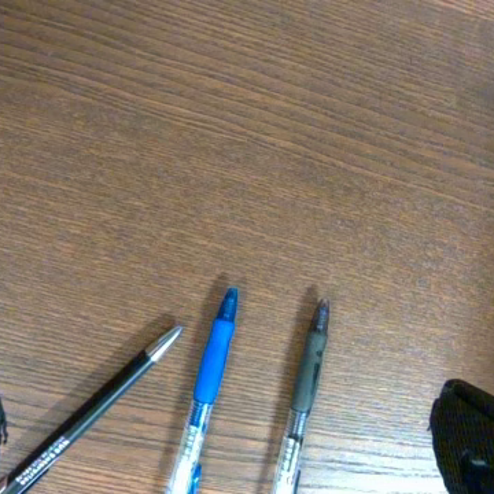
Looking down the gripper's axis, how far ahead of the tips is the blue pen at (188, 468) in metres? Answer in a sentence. In the pointing direction, the distance still to close between the jaws and the blue pen at (188, 468) is 0.077 metres.
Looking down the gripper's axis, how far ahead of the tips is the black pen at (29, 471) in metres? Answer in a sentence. In the pointing direction, the distance still to close between the jaws and the black pen at (29, 471) is 0.068 metres.
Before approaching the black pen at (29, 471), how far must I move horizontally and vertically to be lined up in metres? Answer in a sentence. Along its own axes, the gripper should go toward the black pen at (29, 471) by 0.090 metres left and 0.112 metres down.
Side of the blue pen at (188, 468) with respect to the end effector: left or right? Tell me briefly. The blue pen at (188, 468) lies to the gripper's left.
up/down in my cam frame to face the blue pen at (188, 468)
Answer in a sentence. To aim directly at the blue pen at (188, 468), the end effector must shift, in its own camera frame, down.
